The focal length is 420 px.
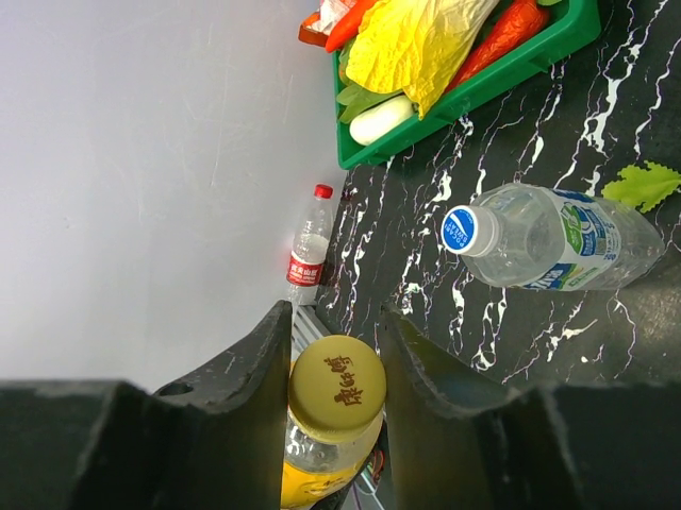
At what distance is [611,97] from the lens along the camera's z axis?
0.366 metres

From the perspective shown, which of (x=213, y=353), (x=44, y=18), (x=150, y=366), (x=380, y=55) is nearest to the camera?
(x=380, y=55)

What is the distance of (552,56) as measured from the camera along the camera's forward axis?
1.293 feet

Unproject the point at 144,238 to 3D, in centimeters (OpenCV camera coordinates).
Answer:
(-32.0, -3.4, 66.3)

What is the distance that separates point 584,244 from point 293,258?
574 mm

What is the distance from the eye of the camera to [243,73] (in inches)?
24.65

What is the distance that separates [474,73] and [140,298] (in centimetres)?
60.8

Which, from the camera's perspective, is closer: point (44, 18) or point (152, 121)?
point (44, 18)

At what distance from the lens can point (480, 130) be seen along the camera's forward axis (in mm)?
487

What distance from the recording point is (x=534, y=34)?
0.403 meters

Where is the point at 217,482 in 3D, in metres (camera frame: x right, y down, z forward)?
(-0.020, 0.034, 0.064)

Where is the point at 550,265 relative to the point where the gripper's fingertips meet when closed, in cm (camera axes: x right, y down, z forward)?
(12.7, -1.6, 10.2)

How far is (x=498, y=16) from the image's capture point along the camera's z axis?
0.419m

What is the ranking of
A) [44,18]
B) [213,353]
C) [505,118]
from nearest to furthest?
1. [505,118]
2. [44,18]
3. [213,353]

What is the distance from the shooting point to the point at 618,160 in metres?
0.359

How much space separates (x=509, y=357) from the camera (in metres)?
0.444

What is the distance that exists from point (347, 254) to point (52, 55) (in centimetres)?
49.0

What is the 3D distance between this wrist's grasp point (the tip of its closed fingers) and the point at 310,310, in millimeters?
689

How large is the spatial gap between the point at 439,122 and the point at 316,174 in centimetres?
29.3

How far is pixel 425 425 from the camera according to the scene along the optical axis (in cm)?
6.9

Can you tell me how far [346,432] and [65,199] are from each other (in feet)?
2.087

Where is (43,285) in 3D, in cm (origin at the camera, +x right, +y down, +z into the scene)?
(-45.6, 3.9, 62.3)

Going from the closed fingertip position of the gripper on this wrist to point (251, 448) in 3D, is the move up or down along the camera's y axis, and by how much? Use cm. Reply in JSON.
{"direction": "down", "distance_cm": 1.7}

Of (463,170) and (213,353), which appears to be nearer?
(463,170)

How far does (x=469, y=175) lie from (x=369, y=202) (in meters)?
0.202

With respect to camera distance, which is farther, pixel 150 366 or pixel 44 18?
pixel 150 366

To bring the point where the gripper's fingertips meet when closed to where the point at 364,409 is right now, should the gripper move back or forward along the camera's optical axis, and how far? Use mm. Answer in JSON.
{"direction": "back", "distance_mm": 33}
